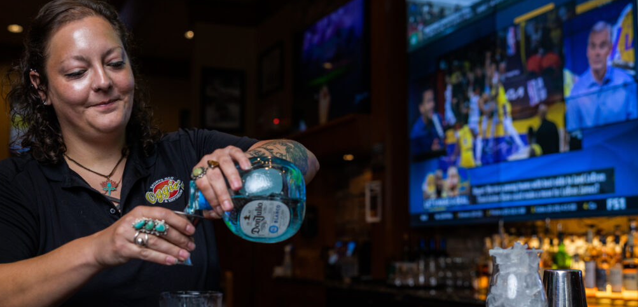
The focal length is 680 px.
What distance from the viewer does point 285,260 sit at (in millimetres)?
5697

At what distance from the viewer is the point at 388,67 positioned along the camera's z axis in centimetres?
443

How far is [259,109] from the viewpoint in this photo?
6.70m

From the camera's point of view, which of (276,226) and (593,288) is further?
(593,288)

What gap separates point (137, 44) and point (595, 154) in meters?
2.03

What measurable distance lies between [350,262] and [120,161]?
3.43 m

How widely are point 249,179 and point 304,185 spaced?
11cm

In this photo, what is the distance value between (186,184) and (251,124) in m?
5.45

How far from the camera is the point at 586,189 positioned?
2.93m

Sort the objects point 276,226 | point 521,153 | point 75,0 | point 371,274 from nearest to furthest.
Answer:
1. point 276,226
2. point 75,0
3. point 521,153
4. point 371,274

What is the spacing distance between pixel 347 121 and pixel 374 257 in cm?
95

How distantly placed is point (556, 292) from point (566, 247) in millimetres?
2373

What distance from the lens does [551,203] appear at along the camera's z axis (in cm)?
310

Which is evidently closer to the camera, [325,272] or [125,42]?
[125,42]

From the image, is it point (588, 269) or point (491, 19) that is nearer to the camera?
point (588, 269)

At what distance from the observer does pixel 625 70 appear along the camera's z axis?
2765 mm

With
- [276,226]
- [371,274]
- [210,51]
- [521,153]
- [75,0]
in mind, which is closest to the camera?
[276,226]

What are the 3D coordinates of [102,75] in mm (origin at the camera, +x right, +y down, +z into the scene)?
(-405, -146, 1271)

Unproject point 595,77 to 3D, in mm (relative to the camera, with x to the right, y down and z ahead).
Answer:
(1158, -320, 2894)

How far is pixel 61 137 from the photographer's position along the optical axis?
1.44 meters

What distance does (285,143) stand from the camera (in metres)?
1.29

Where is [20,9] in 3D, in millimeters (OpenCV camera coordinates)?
(-3113, -1500, 7102)

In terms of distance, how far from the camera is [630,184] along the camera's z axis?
8.98 feet
